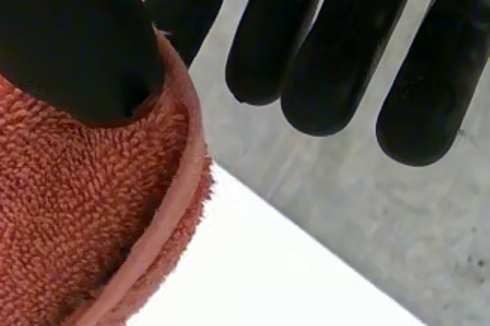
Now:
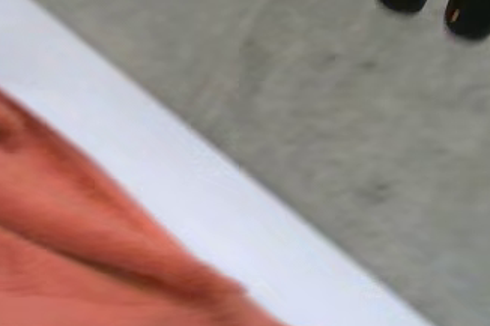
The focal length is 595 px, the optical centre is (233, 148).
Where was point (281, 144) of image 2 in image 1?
[367, 219]
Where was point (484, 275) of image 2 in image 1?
out of view
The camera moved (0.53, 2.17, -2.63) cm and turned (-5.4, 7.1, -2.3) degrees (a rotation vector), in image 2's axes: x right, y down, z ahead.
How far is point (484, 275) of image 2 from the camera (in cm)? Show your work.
Match in image 1: out of view, so can't triangulate
Depth by eye ≈ 54.1 cm
